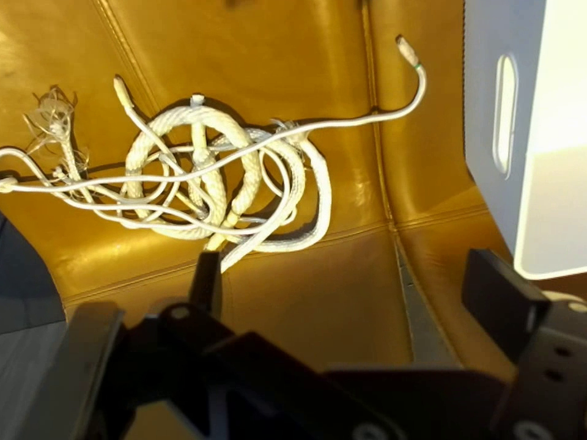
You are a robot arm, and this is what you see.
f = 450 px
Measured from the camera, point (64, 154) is 45.1 centimetres away.
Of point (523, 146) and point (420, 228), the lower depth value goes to point (523, 146).
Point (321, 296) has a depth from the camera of 49.8 centimetres.
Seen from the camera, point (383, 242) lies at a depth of 51.3 centimetres.
